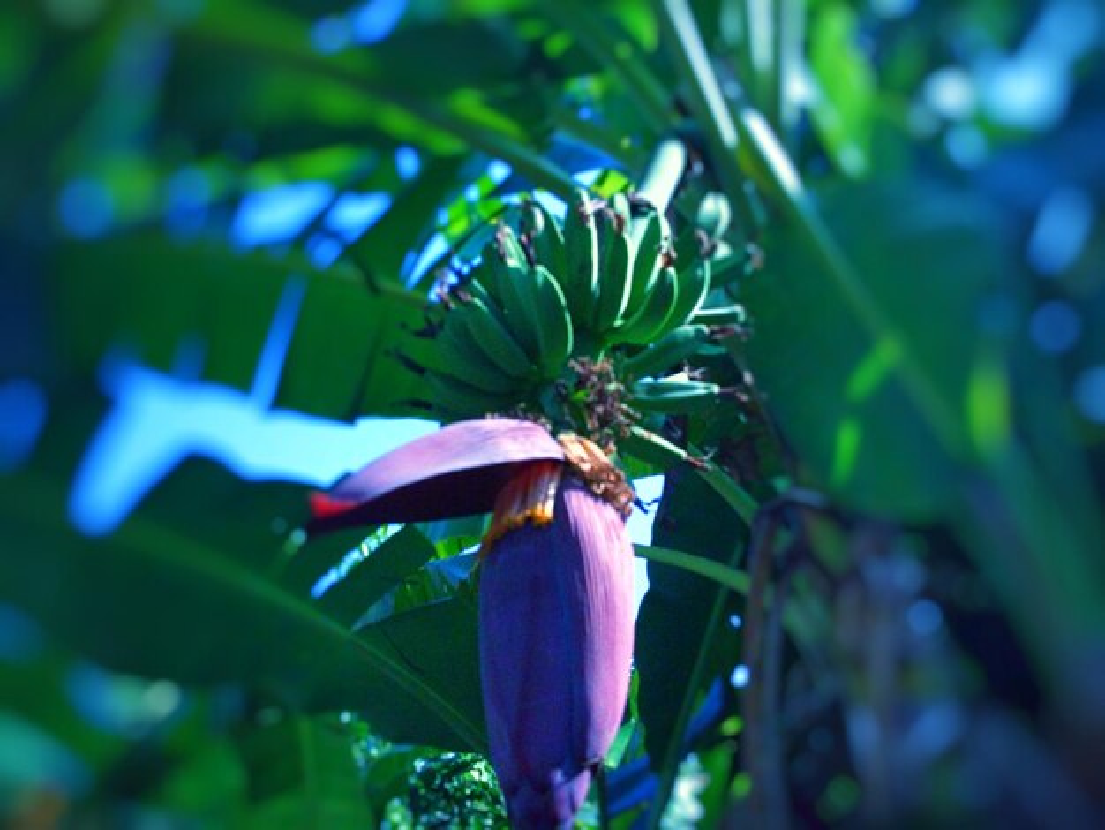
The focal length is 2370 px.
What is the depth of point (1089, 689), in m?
1.24
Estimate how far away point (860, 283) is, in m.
1.46
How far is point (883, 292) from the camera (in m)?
1.44
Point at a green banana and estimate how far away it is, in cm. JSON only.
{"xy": [579, 258], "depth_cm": 197.4}
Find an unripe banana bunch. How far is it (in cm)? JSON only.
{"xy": [569, 306], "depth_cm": 199.6}
